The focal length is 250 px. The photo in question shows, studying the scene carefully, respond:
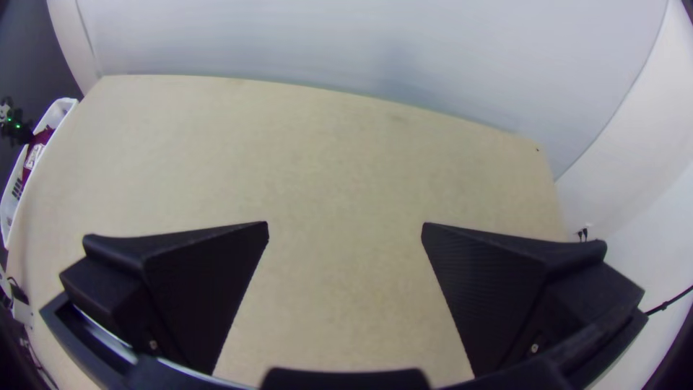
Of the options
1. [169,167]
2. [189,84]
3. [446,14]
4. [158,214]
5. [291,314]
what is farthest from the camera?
[189,84]

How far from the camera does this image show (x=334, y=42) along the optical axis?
1.522 feet

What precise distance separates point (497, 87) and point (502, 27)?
0.144 meters

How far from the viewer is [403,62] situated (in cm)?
46.8

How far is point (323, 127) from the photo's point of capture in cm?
36.0

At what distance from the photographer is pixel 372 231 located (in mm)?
272

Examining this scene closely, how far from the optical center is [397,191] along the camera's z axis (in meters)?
0.306

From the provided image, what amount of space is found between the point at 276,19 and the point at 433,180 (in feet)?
1.416

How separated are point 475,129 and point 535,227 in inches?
7.69

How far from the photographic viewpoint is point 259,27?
45.5 centimetres

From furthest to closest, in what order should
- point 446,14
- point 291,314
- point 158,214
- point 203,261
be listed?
point 446,14 > point 158,214 > point 291,314 > point 203,261

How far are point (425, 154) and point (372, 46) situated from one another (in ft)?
0.842

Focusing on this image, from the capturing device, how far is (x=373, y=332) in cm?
20.7

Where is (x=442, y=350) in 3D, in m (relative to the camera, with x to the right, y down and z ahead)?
(0.101, 0.195, 0.193)

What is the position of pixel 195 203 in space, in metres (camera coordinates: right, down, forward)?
(-0.192, 0.048, 0.272)

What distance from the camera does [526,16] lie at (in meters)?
0.305

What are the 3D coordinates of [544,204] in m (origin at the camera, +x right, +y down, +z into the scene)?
(0.322, 0.063, 0.306)

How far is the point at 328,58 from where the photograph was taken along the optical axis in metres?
0.496

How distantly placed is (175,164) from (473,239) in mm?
374

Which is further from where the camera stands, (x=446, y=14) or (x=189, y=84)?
(x=189, y=84)

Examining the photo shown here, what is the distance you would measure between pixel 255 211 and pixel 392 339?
0.683 ft

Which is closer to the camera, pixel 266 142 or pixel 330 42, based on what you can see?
pixel 266 142
